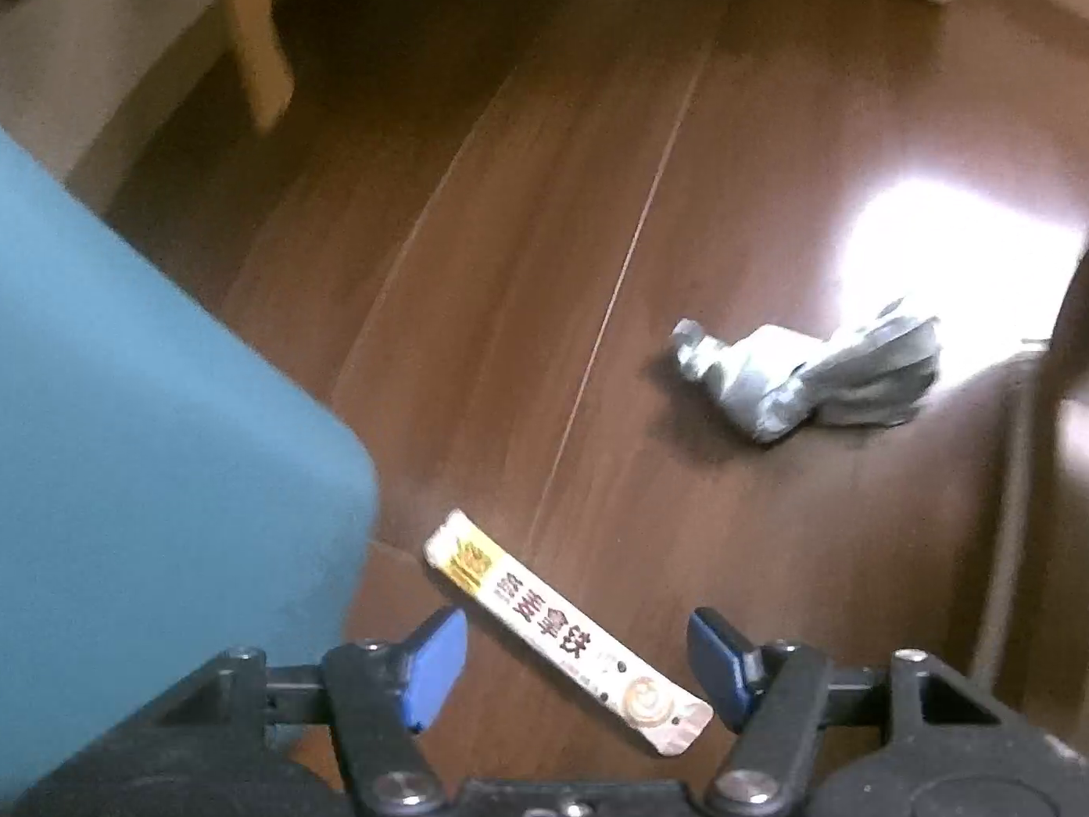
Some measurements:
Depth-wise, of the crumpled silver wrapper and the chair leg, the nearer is the crumpled silver wrapper.
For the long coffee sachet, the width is 0.028 m.
